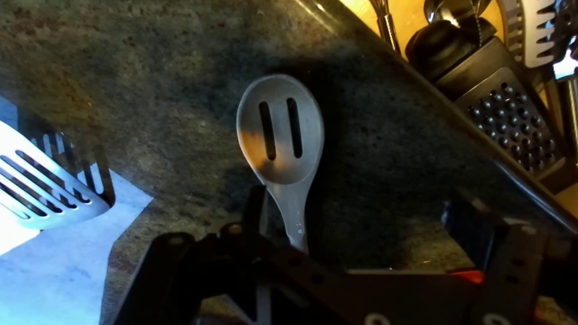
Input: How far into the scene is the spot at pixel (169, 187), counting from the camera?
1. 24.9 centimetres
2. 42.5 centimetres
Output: 1.
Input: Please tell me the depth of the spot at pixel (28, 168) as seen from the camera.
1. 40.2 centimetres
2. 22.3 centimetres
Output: 2.
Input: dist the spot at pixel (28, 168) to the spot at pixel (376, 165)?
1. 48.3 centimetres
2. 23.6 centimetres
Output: 2.
